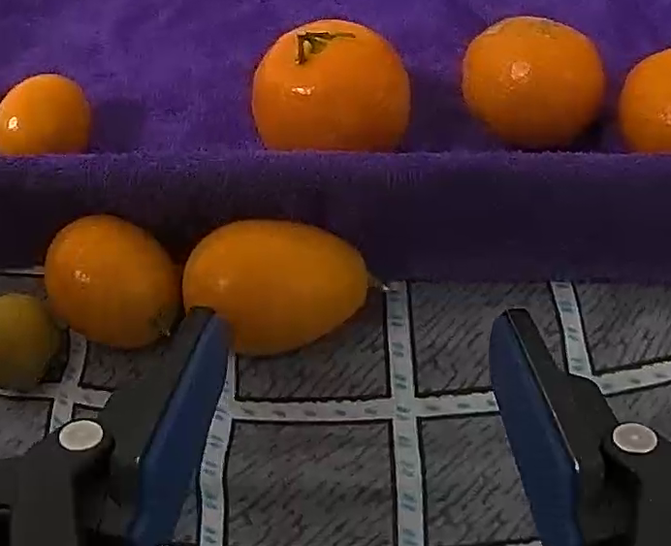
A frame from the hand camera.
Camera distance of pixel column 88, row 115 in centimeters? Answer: 17.0
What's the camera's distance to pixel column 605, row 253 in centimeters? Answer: 13.6
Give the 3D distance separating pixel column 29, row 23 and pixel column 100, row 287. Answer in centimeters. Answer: 16.5
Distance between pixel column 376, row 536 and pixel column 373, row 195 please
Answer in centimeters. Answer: 7.4
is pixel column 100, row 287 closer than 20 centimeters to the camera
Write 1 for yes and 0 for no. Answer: 1
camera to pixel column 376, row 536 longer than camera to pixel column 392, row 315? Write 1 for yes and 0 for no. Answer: 0
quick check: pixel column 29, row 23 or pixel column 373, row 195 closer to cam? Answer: pixel column 373, row 195
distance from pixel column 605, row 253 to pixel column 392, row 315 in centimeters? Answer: 5.5
